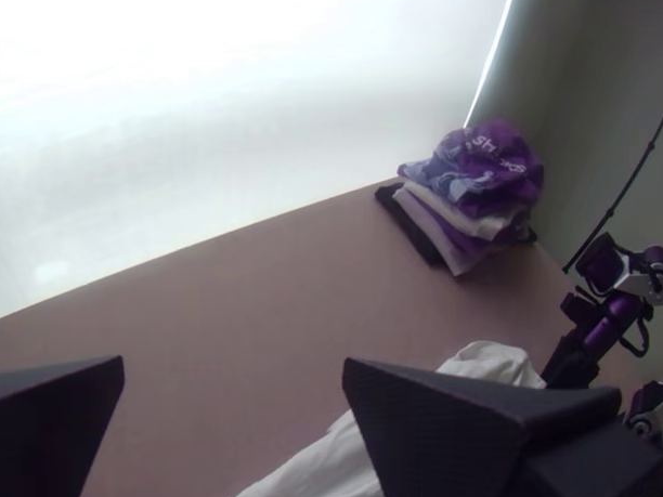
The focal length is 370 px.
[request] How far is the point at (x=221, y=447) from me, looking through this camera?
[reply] 33.4 cm
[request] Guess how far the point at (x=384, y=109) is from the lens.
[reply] 78.6 cm
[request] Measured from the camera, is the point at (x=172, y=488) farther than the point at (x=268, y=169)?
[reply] No
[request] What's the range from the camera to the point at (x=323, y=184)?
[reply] 81.5 cm
